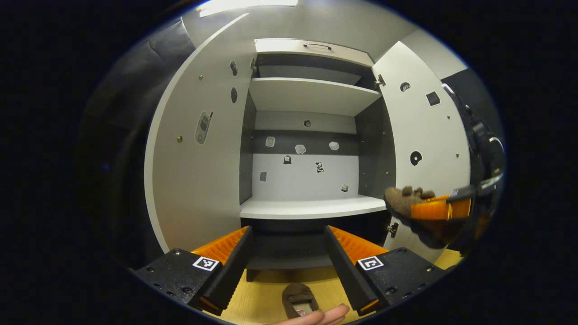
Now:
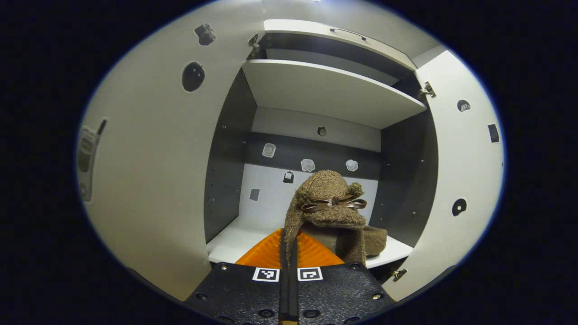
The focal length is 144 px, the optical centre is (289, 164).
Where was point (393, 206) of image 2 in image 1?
[372, 173]
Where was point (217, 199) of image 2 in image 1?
[241, 174]
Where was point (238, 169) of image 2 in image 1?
[249, 158]
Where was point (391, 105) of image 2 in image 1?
[355, 98]
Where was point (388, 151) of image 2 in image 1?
[361, 132]
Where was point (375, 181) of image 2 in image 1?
[356, 156]
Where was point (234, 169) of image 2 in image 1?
[246, 158]
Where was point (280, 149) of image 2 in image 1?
[278, 139]
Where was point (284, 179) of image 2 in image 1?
[284, 162]
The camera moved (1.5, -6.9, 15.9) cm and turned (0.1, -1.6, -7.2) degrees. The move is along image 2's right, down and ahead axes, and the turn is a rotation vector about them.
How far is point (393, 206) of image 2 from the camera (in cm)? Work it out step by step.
Same point in image 1: (372, 173)
Lens distortion: too large to triangulate
Estimated depth ≈ 35.6 cm
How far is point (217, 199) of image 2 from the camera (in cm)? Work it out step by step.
Same point in image 1: (241, 174)
Lens distortion: too large to triangulate
Estimated depth ≈ 28.0 cm
